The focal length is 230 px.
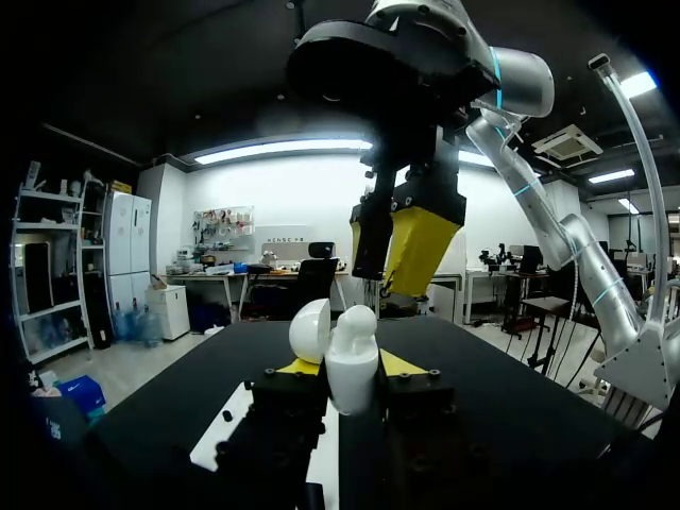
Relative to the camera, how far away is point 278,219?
3.040 meters

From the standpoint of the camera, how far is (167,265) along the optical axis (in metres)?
2.561

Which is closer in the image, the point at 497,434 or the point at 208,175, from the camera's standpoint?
the point at 497,434

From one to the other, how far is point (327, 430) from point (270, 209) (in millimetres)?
3235

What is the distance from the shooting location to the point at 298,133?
8.925 feet

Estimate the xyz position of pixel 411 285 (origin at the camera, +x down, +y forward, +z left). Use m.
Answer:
(0.009, 0.108, -0.028)

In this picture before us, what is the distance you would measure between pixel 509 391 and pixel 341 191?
315.4cm

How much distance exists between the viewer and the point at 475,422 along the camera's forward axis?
0.206m

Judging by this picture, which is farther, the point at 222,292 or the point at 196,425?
the point at 222,292

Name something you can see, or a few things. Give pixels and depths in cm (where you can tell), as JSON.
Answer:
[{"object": "lid", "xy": [310, 330]}, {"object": "white earbud case", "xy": [353, 355], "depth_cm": 8.6}]

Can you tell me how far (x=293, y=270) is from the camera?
2742mm

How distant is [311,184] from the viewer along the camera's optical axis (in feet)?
10.065

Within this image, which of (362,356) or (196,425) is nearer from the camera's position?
(362,356)

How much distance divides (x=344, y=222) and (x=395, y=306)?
1361mm

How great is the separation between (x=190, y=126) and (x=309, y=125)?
2.039m

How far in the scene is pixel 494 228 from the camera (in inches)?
126.70

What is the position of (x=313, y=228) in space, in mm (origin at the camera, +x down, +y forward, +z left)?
(-541, 3077, 583)

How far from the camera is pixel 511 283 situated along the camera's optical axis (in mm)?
2655
